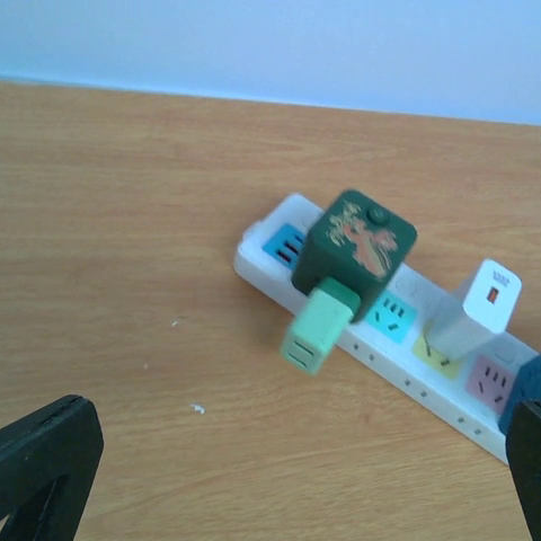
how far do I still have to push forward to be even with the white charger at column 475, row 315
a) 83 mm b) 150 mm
b) 150 mm
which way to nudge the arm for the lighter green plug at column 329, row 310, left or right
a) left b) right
b) right
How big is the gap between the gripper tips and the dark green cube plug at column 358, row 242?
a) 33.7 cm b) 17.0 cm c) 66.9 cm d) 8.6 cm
b) 17.0 cm
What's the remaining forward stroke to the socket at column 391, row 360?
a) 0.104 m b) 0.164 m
b) 0.164 m
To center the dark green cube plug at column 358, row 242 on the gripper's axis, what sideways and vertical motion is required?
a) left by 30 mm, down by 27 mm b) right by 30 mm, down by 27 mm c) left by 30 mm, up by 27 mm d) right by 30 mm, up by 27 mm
b) right by 30 mm, down by 27 mm
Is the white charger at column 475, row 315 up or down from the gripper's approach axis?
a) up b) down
b) down
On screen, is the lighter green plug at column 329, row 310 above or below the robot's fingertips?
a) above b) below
a) above
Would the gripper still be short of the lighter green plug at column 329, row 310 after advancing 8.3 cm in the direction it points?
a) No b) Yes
b) Yes
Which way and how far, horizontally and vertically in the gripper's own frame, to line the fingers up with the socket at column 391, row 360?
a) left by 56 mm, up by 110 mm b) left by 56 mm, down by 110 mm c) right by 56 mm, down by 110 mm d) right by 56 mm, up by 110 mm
c) right by 56 mm, down by 110 mm
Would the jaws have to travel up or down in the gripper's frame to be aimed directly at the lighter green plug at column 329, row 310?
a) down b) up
a) down
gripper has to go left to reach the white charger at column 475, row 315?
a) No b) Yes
a) No
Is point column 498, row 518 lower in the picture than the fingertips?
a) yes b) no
a) yes
